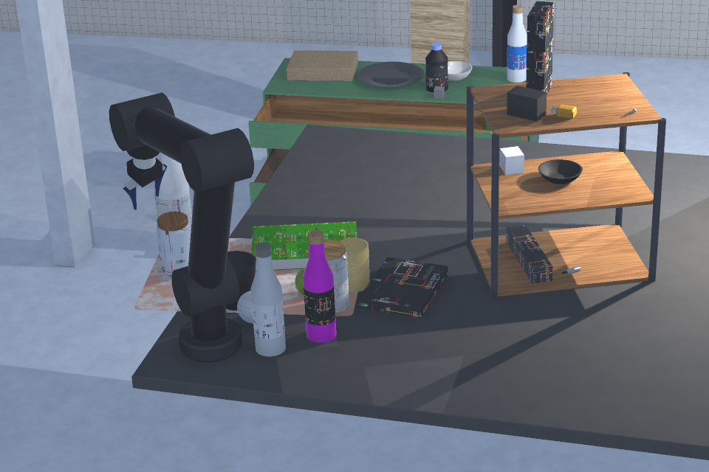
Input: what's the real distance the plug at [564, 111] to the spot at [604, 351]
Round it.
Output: 48 centimeters
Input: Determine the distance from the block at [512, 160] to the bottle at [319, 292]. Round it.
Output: 54 centimeters
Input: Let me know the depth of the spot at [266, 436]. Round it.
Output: 385 centimeters
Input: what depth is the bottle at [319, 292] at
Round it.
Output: 298 centimeters
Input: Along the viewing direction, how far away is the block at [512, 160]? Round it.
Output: 322 centimeters
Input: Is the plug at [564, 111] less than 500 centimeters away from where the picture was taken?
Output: yes
